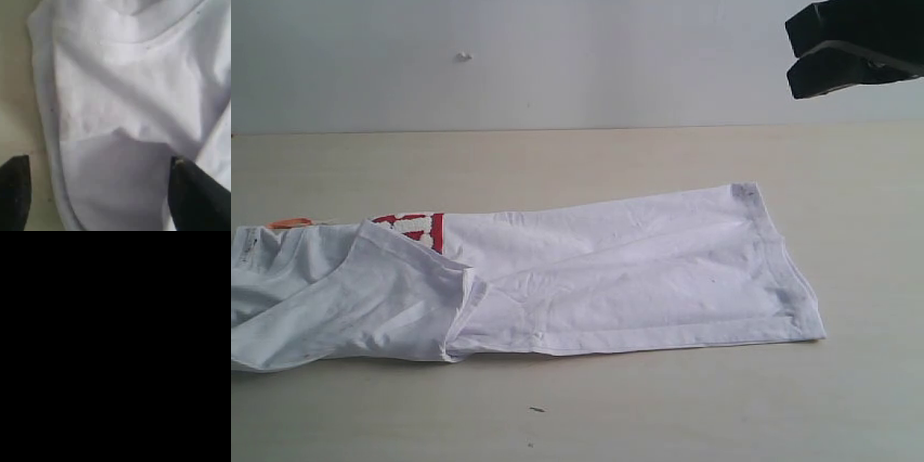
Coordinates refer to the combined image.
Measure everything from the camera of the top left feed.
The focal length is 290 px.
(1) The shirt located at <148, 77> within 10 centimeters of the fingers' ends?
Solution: Yes
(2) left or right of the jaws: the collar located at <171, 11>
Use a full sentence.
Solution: Compared with the jaws, the collar located at <171, 11> is off to the right.
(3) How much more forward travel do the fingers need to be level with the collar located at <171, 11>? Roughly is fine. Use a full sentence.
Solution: The axial distance from the jaws to the collar located at <171, 11> is 7 centimeters.
